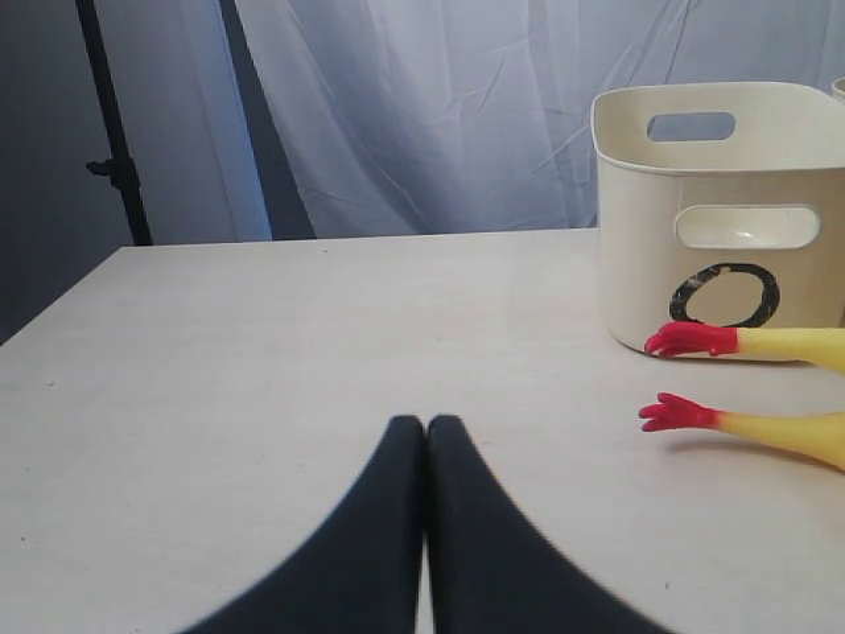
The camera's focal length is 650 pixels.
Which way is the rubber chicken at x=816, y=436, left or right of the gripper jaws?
right
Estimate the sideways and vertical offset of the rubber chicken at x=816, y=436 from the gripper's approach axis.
right 0.209 m, down 0.125 m
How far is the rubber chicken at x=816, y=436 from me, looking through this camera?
0.349 m
